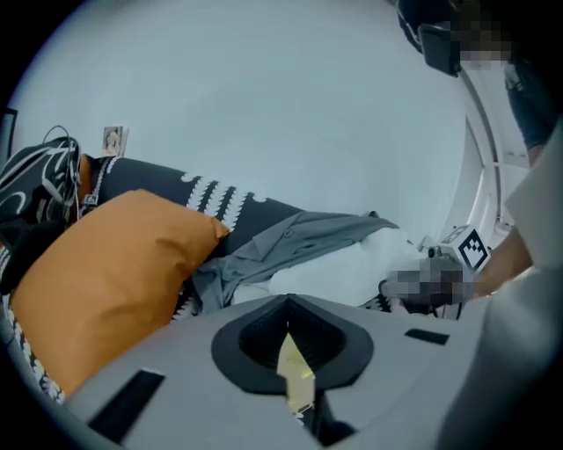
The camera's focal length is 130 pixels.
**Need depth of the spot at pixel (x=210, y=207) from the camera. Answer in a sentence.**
The distance from the camera to the spot at pixel (x=210, y=207) is 38.4 cm.

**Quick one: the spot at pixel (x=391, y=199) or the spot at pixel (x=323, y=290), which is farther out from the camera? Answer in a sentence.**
Comparing how far the spot at pixel (x=323, y=290) and the spot at pixel (x=391, y=199) are from the camera, the farther is the spot at pixel (x=391, y=199).

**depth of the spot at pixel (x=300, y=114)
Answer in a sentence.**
The spot at pixel (x=300, y=114) appears at a camera distance of 40.2 cm.

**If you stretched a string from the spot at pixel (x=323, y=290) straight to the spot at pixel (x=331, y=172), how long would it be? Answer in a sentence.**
Measured point to point, the spot at pixel (x=323, y=290) and the spot at pixel (x=331, y=172) are 41.1 cm apart.

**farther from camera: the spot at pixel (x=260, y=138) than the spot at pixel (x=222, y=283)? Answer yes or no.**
yes

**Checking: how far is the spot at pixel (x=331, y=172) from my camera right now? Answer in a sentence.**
Along the camera's viewing axis, the spot at pixel (x=331, y=172) is 47.0 cm out.

